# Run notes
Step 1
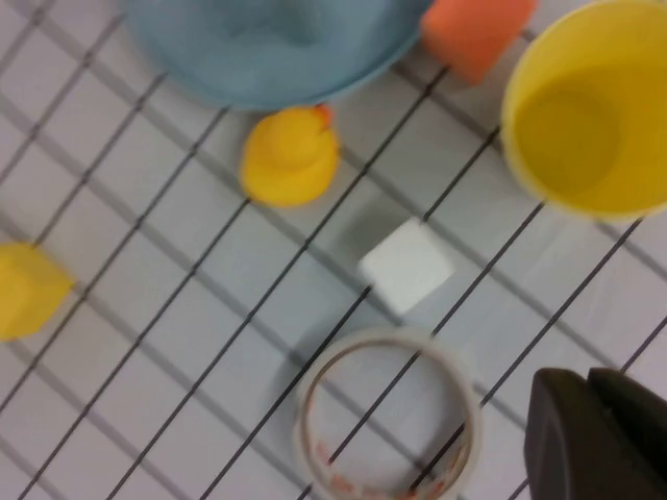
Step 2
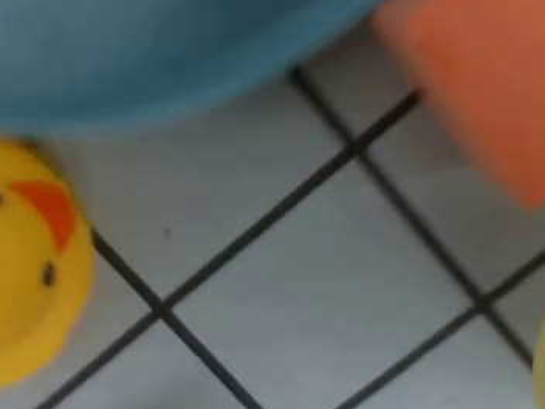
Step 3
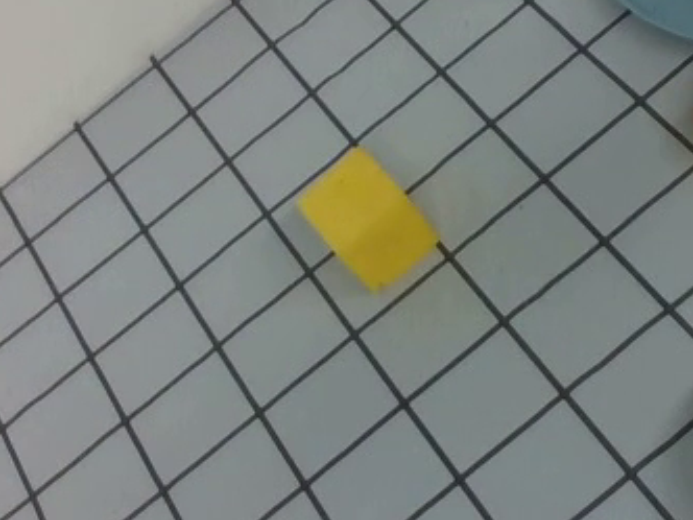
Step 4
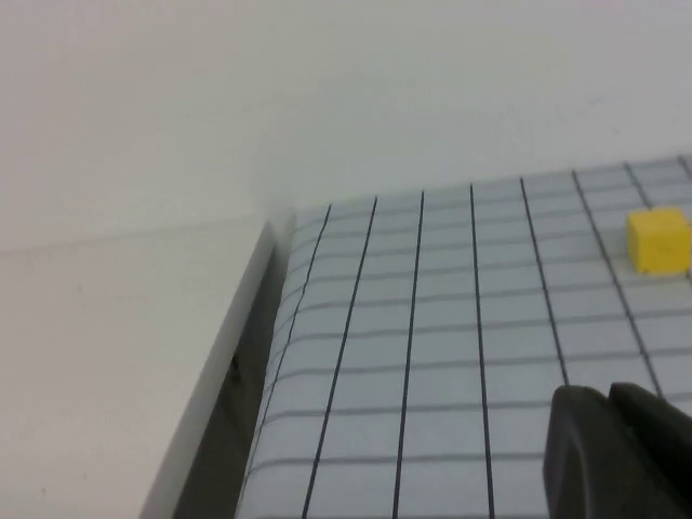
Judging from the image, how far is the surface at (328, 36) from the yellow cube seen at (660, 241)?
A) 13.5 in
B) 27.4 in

A

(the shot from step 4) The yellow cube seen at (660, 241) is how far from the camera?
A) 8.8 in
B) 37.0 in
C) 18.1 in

C

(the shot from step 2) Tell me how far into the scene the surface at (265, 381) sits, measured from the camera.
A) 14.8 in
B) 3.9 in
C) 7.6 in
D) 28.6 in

C

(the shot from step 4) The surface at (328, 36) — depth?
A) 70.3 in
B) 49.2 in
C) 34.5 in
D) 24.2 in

D

